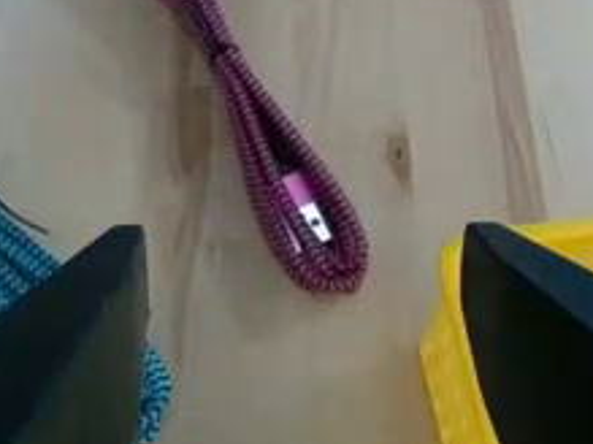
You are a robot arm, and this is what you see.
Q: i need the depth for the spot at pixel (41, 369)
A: Maybe 7.0 cm.
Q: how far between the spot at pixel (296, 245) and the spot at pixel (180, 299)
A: Best guess: 3.7 cm.
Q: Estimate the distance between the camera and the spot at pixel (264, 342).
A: Maybe 25.5 cm.
